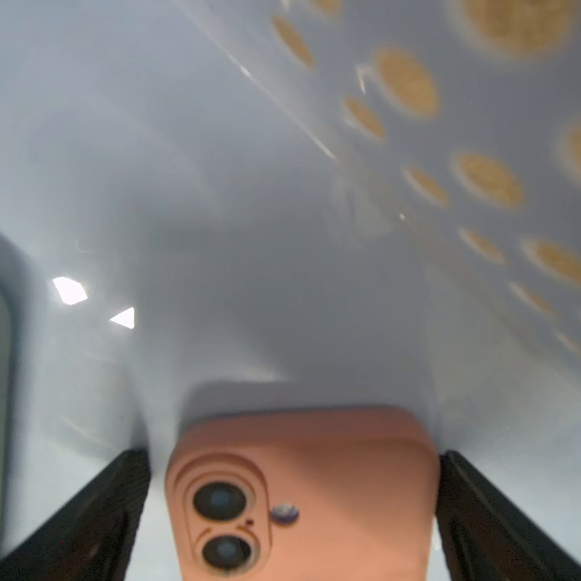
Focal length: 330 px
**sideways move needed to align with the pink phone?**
right by 0.2 cm

